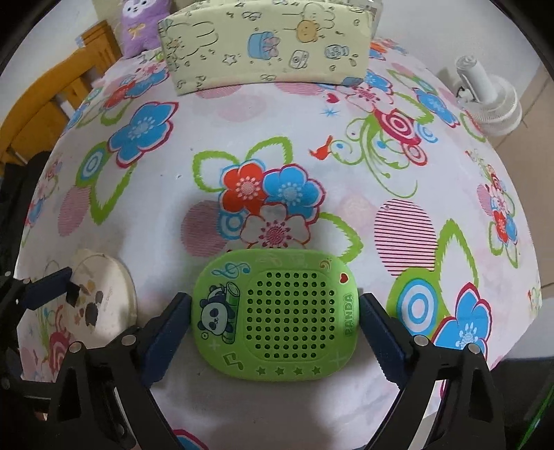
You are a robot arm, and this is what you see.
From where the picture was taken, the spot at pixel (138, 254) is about 12cm away.
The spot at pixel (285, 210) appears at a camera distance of 13cm.
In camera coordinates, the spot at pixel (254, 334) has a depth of 10cm.
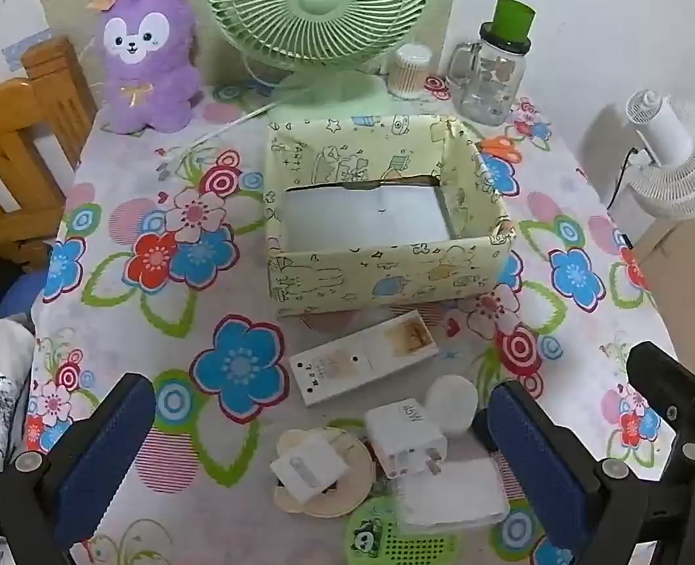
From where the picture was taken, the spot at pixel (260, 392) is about 32cm away.
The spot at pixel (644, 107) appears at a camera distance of 57cm.
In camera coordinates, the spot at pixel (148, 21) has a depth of 36cm.
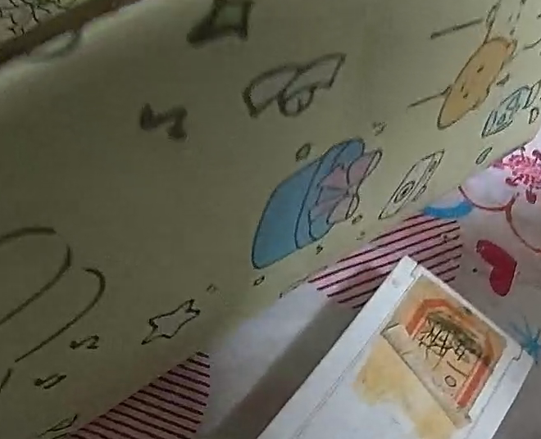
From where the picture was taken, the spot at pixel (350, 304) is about 14cm away.
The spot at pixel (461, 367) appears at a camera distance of 11cm.
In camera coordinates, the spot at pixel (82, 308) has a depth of 7cm.
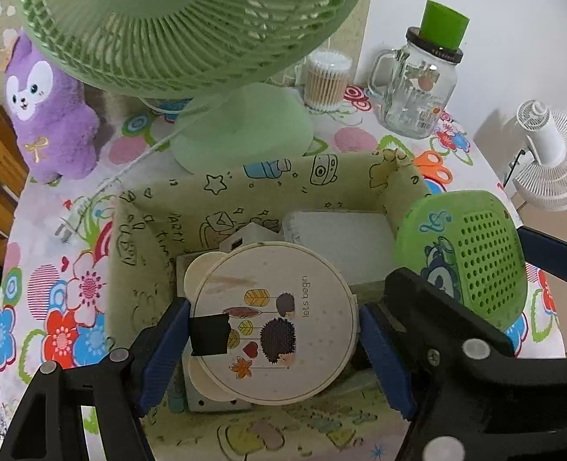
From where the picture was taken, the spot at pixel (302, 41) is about 14cm away.
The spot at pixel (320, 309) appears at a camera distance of 11cm.
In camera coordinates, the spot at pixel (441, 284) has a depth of 9cm.
